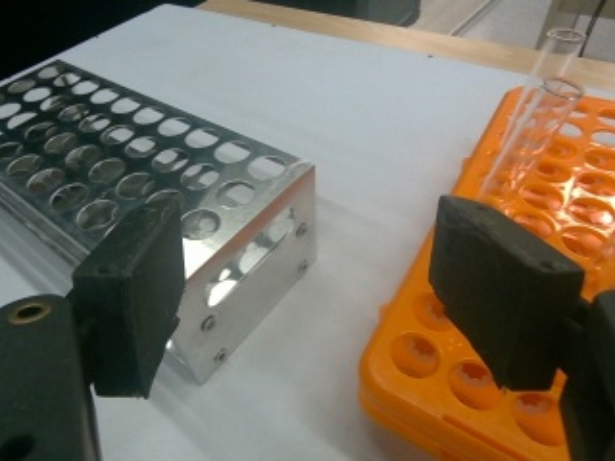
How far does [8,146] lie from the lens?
231 millimetres

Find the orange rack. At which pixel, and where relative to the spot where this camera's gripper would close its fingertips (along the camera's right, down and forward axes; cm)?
(516, 387), offset (3.7, 2.2, -3.4)

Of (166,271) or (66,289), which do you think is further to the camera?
(66,289)

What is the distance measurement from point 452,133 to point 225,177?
21.6 cm

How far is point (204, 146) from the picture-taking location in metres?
0.220

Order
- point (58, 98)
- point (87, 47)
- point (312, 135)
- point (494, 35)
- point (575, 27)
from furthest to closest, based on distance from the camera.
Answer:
point (494, 35) > point (575, 27) > point (87, 47) > point (312, 135) > point (58, 98)

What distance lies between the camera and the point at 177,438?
190 mm

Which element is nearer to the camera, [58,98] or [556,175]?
[556,175]

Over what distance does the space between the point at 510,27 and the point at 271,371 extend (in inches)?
93.26

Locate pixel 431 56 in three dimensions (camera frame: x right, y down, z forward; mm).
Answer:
(125, -177, 433)

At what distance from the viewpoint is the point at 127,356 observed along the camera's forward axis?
69 millimetres

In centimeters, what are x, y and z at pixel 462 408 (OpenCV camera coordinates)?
(5.4, 6.3, 15.0)

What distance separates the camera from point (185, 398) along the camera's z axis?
0.202 meters

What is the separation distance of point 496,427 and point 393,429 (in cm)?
4.2

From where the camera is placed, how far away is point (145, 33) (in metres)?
0.523

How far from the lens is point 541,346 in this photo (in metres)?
0.076

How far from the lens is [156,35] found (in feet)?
1.688

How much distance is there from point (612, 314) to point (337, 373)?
0.520 feet
